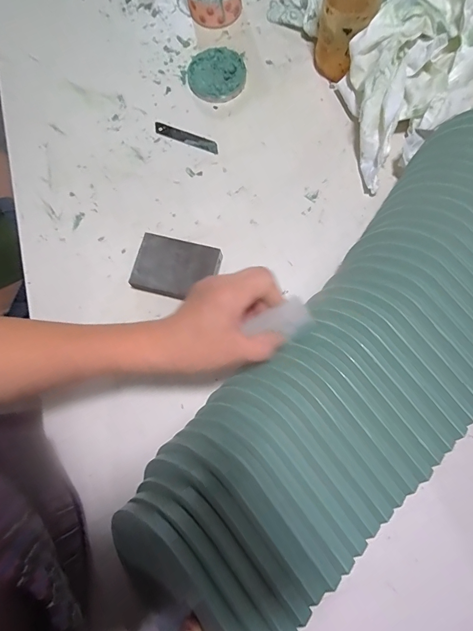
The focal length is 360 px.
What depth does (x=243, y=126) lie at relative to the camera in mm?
513

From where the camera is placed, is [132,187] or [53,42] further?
[53,42]

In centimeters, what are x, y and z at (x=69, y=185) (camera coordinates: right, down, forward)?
(-22.6, -17.9, 51.8)

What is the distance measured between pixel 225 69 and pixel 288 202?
0.721ft

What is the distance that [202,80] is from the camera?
0.529 meters

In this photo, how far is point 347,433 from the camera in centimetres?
31.6

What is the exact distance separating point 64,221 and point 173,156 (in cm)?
17.1

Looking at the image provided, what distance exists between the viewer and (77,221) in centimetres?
50.6

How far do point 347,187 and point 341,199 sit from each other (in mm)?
20

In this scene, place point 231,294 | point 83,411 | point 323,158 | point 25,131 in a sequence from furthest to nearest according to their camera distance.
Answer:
point 25,131, point 323,158, point 83,411, point 231,294

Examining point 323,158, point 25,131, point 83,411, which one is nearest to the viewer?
point 83,411

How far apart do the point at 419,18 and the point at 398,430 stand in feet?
1.579

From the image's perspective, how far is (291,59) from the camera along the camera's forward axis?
1.751 feet

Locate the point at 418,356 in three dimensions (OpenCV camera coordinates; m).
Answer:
(0.168, 0.038, 0.318)

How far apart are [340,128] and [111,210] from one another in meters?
0.337

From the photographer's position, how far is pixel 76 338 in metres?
0.318

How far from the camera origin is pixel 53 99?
547 millimetres

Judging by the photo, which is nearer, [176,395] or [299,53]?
[176,395]

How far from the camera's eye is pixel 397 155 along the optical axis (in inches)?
18.75

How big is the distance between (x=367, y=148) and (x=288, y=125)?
0.395ft

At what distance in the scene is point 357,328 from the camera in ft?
1.081

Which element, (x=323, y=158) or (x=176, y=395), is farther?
(x=323, y=158)

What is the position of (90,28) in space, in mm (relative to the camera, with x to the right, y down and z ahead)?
(-221, -441, 575)
